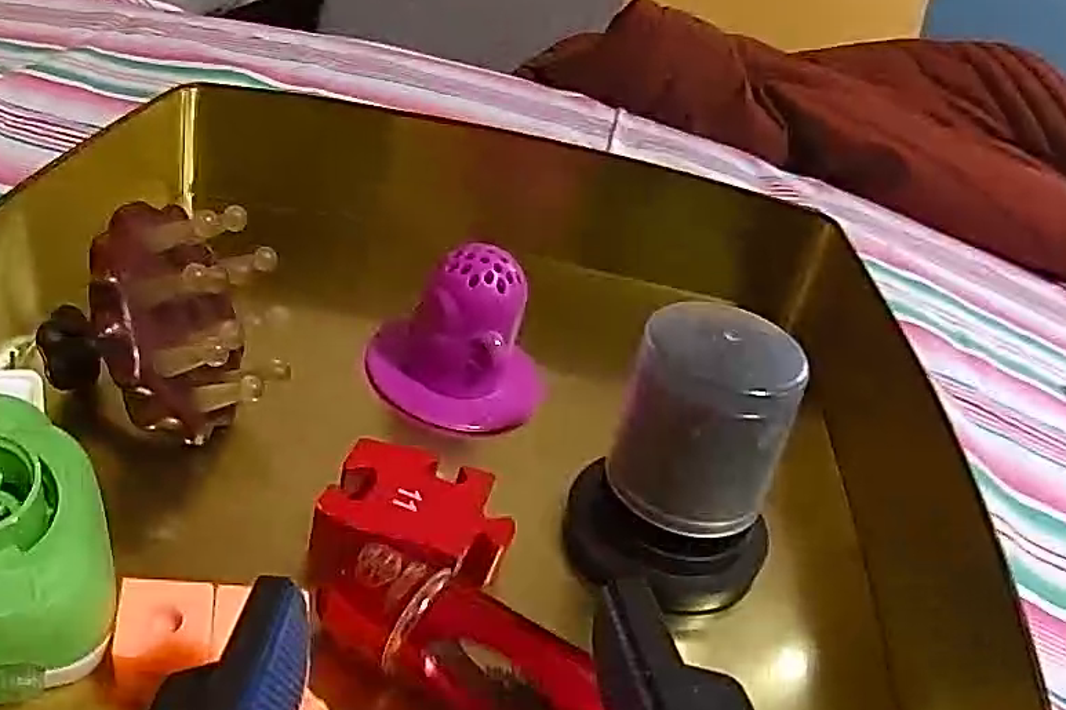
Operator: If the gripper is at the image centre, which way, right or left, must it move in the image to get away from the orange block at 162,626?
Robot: Right
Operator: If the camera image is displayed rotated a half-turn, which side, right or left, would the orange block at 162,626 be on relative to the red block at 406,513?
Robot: Right
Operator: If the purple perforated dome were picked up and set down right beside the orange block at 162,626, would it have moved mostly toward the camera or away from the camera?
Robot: Toward the camera
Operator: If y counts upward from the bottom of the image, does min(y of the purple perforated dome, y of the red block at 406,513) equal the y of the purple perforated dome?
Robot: No
